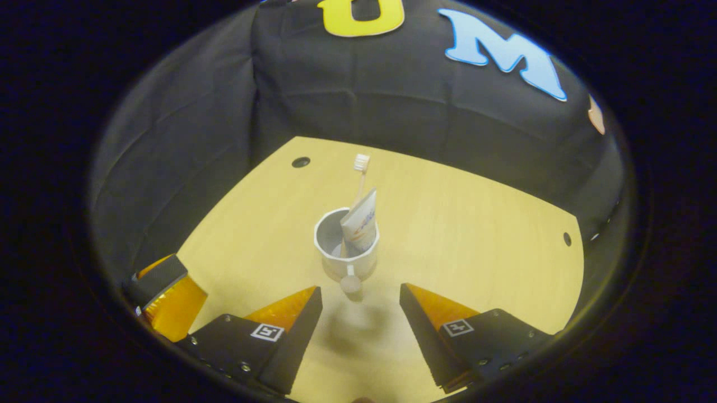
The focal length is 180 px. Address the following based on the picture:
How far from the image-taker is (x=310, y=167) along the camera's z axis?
485 millimetres

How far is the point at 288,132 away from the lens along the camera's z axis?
702 mm

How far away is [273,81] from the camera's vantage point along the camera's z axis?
0.526 m

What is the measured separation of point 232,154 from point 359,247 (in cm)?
80.9

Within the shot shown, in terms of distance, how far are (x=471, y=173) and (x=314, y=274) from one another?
20.20 inches

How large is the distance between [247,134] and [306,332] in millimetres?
864

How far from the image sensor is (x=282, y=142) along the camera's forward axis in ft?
2.371

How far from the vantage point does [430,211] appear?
1.204ft

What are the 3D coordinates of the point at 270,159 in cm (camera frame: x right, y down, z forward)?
(-29.3, -17.4, 52.4)

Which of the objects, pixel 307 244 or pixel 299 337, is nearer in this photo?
pixel 299 337

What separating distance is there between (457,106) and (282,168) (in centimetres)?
55.6

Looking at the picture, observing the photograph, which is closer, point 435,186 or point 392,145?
point 435,186

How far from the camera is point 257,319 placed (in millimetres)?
77

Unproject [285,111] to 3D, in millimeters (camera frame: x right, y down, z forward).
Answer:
(-321, -469, 634)

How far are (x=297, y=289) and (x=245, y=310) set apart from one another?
120 mm

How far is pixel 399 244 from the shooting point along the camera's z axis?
31.7 cm

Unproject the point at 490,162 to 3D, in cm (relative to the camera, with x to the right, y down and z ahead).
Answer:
(41.1, -15.8, 43.9)

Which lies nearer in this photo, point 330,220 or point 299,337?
point 299,337

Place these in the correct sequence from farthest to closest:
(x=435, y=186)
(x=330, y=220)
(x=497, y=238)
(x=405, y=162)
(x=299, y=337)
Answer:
(x=405, y=162) → (x=435, y=186) → (x=497, y=238) → (x=330, y=220) → (x=299, y=337)

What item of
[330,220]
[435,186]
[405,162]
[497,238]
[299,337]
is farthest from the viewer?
[405,162]

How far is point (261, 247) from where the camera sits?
0.312 m

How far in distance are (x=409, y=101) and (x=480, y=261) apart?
0.523 m

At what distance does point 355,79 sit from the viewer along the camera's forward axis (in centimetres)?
46.5
